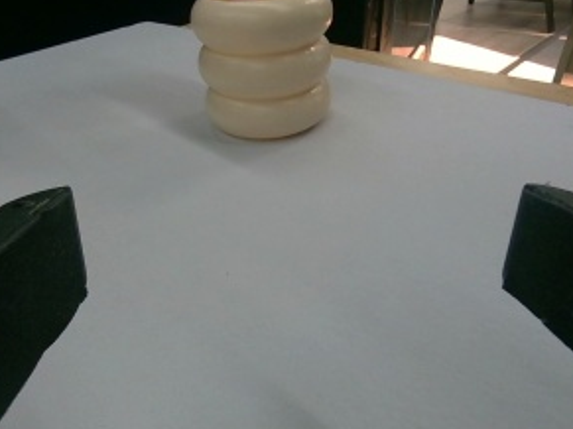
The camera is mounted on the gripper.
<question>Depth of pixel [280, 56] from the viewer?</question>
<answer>29.5 cm</answer>
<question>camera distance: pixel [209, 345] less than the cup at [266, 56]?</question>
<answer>yes</answer>
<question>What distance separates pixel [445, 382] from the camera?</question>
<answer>16.7 cm</answer>
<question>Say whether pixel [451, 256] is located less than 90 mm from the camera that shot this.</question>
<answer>no</answer>
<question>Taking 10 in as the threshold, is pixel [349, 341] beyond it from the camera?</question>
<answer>no</answer>
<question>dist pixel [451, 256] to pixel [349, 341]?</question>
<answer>7.6 cm</answer>
